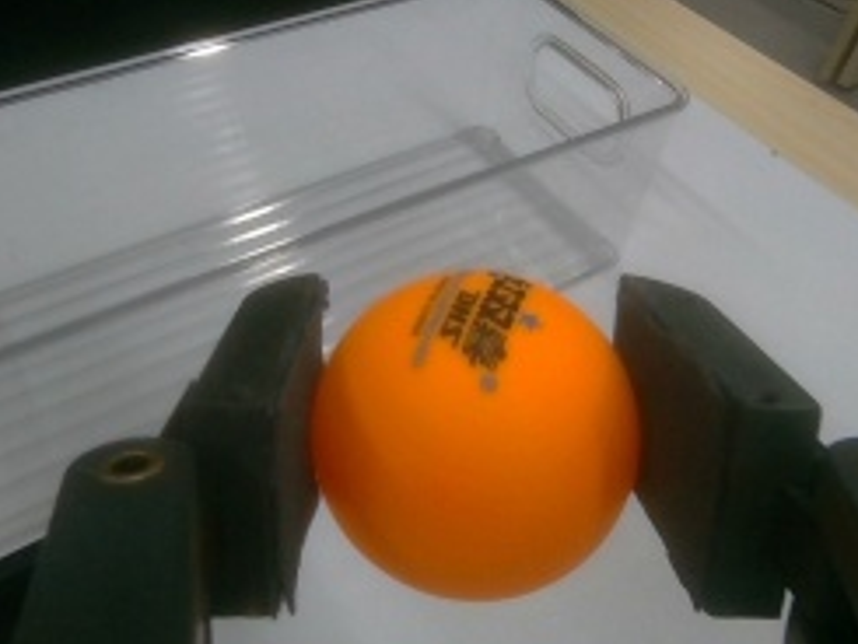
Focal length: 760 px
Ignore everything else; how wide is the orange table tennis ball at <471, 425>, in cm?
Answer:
3 cm
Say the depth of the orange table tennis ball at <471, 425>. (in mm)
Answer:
69 mm
